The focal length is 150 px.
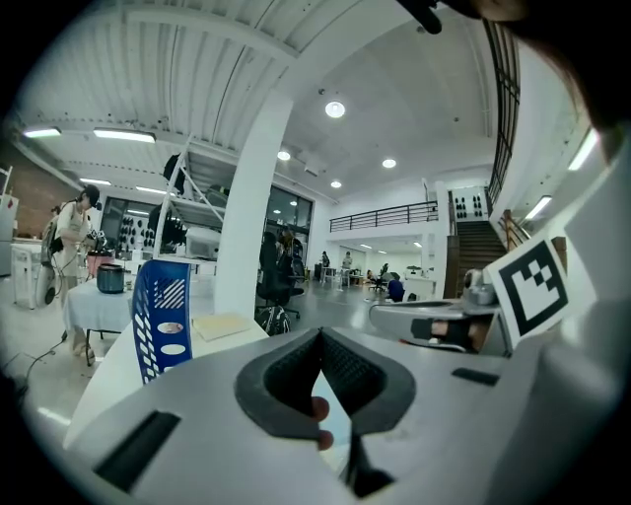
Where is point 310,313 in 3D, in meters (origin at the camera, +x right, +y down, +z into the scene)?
(-0.126, 0.997, 2.421)

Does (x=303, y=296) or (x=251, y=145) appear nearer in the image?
(x=251, y=145)

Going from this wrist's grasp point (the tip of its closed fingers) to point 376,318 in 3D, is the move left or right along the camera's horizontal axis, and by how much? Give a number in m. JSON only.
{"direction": "right", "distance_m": 0.059}

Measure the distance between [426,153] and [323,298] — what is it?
647.5cm

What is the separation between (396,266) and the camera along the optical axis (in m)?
6.719

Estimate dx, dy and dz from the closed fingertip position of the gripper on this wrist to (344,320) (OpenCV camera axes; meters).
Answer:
(0.432, 1.019, 2.184)

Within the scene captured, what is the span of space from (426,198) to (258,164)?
6578mm

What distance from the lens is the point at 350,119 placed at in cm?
380.6

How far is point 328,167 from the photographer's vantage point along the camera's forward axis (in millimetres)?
6396

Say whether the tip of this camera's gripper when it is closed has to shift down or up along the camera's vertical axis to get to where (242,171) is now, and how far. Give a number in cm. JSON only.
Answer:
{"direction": "up", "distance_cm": 62.5}

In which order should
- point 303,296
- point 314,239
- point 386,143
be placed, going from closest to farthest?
point 303,296, point 386,143, point 314,239

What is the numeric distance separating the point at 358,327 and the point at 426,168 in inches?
279.97

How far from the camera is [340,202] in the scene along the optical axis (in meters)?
8.269

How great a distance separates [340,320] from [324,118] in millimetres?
5740

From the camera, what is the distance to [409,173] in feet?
18.827

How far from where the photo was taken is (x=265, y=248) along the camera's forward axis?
72.56 inches

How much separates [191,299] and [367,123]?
6.141 metres

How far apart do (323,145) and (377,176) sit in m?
2.975

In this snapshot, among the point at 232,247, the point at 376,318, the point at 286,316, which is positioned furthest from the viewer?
the point at 286,316

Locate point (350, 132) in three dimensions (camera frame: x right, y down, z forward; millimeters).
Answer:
(1163, -4308, 4349)

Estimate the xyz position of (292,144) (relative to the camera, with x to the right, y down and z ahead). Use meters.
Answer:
(-1.012, -4.417, 5.153)

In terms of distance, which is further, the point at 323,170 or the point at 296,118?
the point at 323,170

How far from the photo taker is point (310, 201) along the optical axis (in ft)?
27.124

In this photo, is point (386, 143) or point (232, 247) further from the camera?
point (386, 143)

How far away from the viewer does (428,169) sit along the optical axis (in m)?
5.136

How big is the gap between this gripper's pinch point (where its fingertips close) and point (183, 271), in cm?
29.4

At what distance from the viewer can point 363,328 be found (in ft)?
6.502
